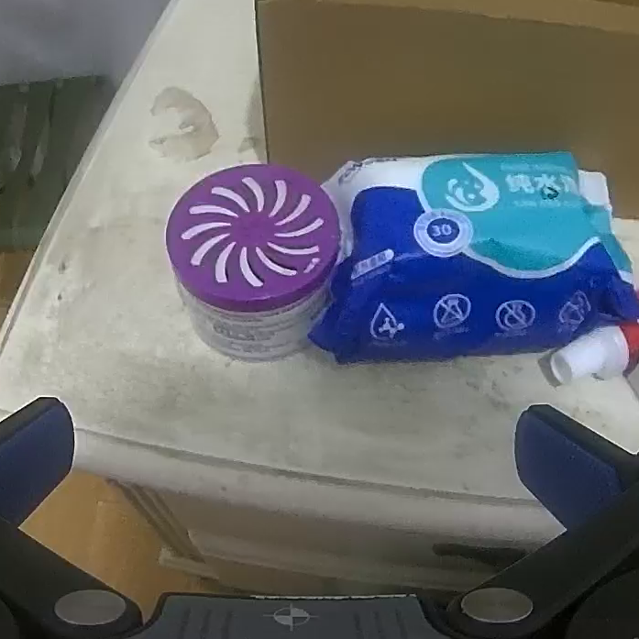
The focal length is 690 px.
Pushing it away from the image centre, which direction does the open cardboard box @ [550, 38] go: right or left?
right

If you kept only the pixel columns with index below width / 2, would the part of the open cardboard box @ [550, 38] still be visible?
no

